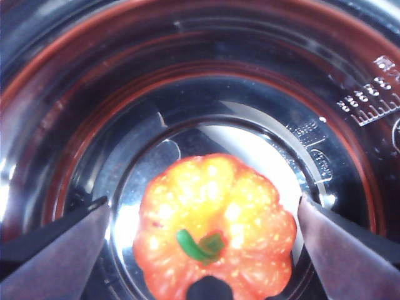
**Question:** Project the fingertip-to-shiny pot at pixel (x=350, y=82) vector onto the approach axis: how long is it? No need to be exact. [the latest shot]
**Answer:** 0.02 m

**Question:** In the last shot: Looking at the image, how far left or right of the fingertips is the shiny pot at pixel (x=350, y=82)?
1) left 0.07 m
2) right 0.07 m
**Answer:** 2

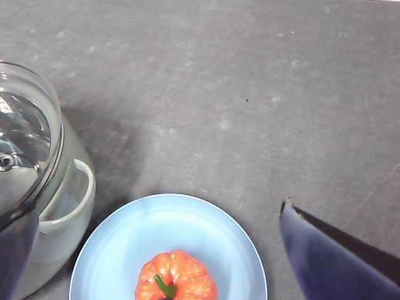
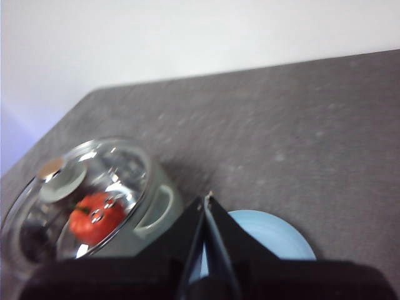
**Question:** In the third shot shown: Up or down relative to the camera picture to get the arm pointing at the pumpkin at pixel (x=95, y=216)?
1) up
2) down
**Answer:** 2

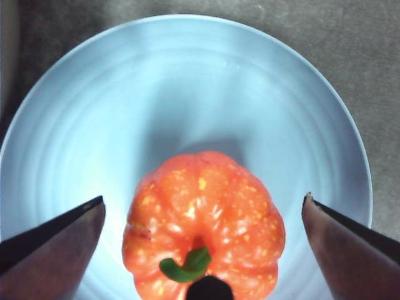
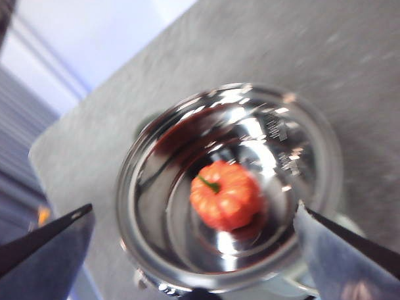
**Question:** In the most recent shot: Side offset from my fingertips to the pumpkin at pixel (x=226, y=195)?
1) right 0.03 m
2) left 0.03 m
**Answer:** 1

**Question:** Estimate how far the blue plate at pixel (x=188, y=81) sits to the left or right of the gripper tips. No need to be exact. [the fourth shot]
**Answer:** left 0.01 m

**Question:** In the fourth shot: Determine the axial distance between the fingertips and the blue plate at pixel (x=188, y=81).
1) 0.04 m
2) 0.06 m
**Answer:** 2

